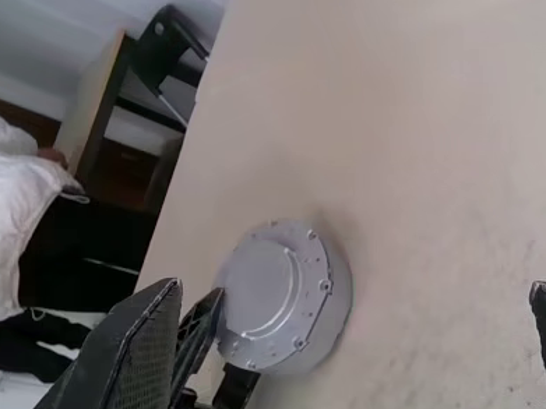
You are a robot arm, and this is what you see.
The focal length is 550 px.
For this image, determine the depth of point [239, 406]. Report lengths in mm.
317
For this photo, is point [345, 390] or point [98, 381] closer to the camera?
point [98, 381]
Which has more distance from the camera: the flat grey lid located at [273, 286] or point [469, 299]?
flat grey lid located at [273, 286]
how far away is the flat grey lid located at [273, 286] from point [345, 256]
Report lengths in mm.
46
